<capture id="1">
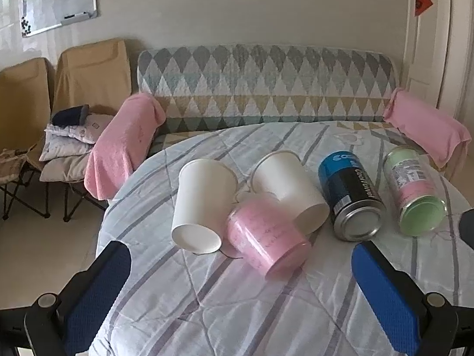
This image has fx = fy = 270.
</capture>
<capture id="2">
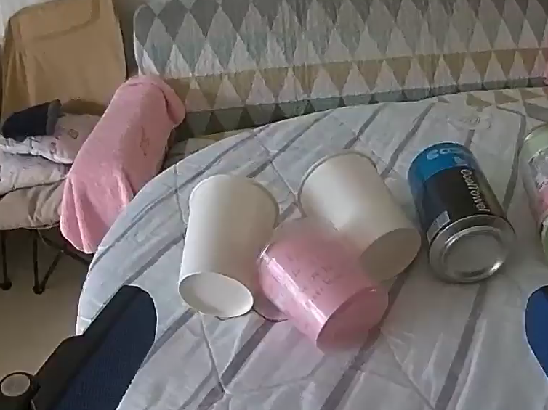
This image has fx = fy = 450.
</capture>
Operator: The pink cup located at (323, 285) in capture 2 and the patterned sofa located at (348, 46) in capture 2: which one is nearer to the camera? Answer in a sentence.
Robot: Comparing the pink cup located at (323, 285) in capture 2 with the patterned sofa located at (348, 46) in capture 2, the nearer to the camera is the pink cup.
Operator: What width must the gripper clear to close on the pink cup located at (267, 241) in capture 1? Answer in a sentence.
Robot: A grasp on the pink cup located at (267, 241) in capture 1 requires a jaw opening of about 5.7 cm.
